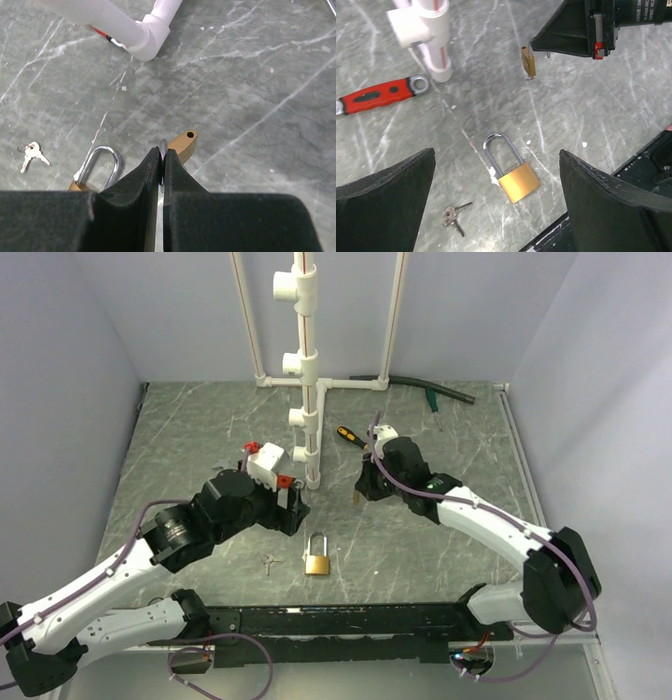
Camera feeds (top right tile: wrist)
The red-handled wrench at column 373, row 97 is at a depth of 353 mm.
Relative to the camera, the large brass padlock at column 518, row 179 sits at a depth of 363 mm.
Measured in 3D, the distance from the point at column 438, row 37 to the point at column 574, row 18 is 150 mm.
